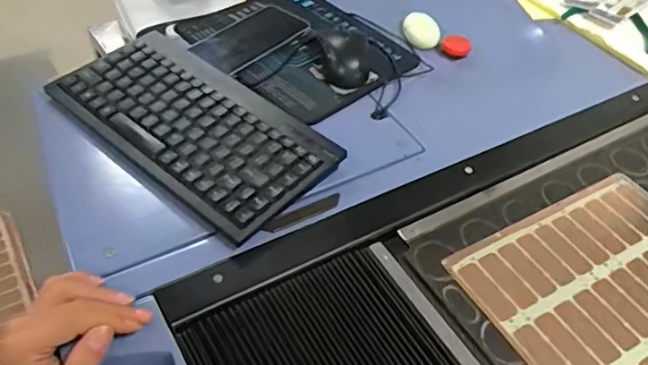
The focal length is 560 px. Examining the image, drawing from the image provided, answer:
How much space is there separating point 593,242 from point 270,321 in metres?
0.315

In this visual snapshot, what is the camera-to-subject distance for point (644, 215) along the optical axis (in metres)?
0.562

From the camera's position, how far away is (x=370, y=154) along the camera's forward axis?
0.588 metres

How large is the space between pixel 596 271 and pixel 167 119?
430 mm

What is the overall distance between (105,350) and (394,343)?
0.215 metres

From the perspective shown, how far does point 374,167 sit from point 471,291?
16.1 cm

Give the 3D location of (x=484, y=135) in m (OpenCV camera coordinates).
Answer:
(0.180, -0.053, 0.627)

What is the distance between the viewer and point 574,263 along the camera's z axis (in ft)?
1.676

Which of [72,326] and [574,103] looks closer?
[72,326]

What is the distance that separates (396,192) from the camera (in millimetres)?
555

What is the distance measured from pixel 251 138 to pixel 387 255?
17.4cm

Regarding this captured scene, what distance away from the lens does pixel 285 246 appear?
490 millimetres

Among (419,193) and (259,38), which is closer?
(419,193)

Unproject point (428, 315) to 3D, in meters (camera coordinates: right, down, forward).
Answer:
(0.086, 0.109, 0.460)

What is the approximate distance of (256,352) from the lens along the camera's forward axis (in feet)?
1.412

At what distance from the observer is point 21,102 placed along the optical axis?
3.603 ft

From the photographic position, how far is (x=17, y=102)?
109.5 cm

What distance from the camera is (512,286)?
488 mm

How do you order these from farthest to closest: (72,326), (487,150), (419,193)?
(487,150) → (419,193) → (72,326)

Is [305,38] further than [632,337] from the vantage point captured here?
Yes

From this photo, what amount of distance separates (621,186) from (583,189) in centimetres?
4.4

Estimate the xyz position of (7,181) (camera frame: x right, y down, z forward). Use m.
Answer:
(-0.630, -0.003, 1.117)

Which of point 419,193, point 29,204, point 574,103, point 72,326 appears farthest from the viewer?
point 29,204
